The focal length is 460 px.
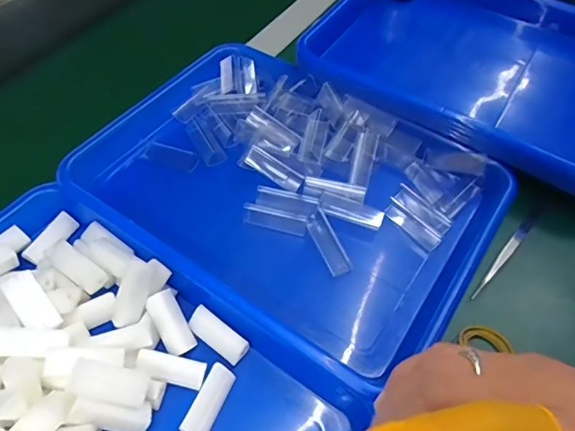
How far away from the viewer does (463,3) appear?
0.57 meters

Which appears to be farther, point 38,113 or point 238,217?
point 38,113

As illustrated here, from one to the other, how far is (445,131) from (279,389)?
271mm

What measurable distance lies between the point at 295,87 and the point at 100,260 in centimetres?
26.2

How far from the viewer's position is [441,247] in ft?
1.25

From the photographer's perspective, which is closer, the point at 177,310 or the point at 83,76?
the point at 177,310

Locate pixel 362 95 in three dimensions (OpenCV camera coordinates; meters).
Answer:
(0.072, -0.116, 0.440)

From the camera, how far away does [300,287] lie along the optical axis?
1.180 ft

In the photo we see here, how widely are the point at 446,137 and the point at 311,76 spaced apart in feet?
0.48

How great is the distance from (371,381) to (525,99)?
33.2cm

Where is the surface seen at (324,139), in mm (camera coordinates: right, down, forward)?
(34, -70, 422)

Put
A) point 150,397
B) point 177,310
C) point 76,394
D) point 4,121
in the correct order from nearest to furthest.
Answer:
1. point 76,394
2. point 150,397
3. point 177,310
4. point 4,121

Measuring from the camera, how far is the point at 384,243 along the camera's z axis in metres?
0.38

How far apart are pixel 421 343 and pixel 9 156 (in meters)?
1.83

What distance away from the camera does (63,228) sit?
14.70 inches

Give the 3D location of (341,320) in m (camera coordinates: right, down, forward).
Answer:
(0.040, 0.078, 0.341)

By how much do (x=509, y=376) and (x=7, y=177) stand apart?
1942 millimetres

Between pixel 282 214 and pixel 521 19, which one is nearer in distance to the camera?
pixel 282 214

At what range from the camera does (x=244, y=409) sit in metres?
0.31

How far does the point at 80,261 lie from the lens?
0.34 m

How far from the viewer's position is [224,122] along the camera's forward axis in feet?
1.44

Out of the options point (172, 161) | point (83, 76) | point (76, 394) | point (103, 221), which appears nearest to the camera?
point (76, 394)

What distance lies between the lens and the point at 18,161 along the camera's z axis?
1741 mm
